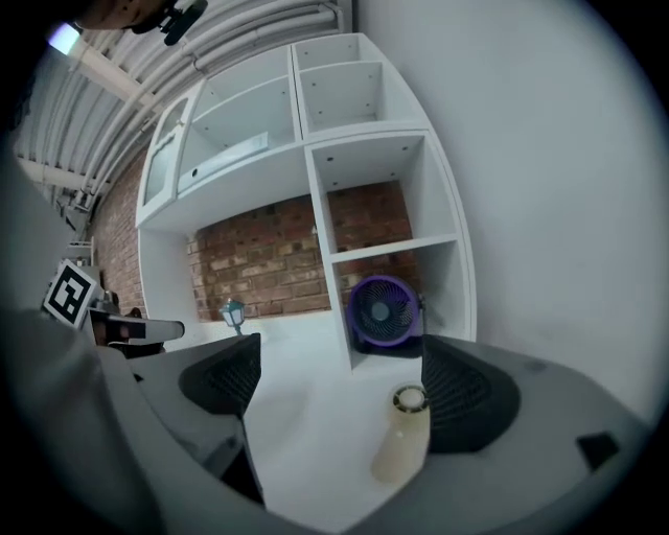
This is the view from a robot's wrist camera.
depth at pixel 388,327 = 31.9 centimetres.
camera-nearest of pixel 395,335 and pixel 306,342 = Pixel 395,335.
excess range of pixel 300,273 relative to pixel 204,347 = 58.8 centimetres.
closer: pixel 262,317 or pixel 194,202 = Pixel 194,202.
